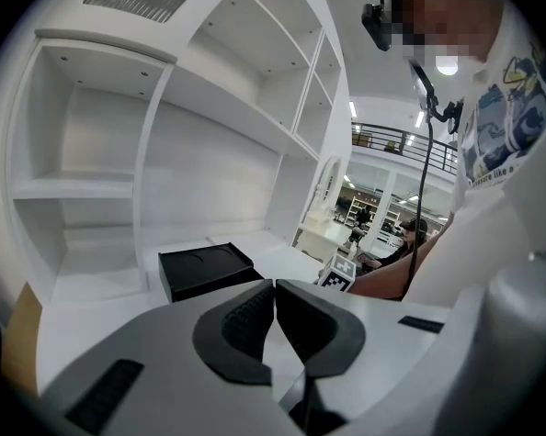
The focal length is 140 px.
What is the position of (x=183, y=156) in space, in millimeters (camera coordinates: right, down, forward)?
(-315, -214, 414)

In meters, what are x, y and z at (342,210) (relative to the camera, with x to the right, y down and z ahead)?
(2.533, -0.258, 4.735)

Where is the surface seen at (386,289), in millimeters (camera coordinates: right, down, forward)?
(258, 167, 245)

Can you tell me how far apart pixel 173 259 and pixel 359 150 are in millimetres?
4394

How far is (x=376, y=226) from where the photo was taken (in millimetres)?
3225

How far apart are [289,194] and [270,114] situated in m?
0.436

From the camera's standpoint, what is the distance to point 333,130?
1175 millimetres

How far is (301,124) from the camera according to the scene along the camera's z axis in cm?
68.6

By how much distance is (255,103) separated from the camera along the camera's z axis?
0.502m

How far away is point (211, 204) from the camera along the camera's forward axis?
57.5 centimetres

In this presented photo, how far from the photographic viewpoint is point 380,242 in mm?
3531

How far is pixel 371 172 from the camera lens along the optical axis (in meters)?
3.406

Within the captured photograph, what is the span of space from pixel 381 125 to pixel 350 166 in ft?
5.333

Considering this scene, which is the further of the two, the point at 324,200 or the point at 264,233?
the point at 324,200

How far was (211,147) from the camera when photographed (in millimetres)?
477

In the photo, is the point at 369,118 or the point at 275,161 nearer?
the point at 275,161

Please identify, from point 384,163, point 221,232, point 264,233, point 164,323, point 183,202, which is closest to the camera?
point 164,323

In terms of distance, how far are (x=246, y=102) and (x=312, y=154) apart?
421 millimetres

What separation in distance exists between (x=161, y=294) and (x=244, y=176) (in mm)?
566

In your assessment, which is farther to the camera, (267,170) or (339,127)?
(339,127)

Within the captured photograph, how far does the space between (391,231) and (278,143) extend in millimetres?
4448

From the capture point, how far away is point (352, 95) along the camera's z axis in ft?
10.521

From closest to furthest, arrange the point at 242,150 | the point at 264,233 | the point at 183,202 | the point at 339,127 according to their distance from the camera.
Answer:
the point at 183,202 < the point at 242,150 < the point at 264,233 < the point at 339,127
